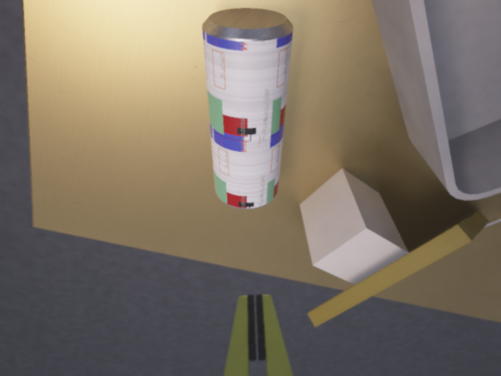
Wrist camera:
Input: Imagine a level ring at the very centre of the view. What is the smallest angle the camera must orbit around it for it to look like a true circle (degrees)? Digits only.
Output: 42
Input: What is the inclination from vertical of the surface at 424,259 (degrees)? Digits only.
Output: 33
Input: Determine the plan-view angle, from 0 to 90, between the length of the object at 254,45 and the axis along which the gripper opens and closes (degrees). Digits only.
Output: 88
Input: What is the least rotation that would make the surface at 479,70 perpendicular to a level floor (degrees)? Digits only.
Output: 90
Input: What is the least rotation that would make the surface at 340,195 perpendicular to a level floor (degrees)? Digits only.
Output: 0
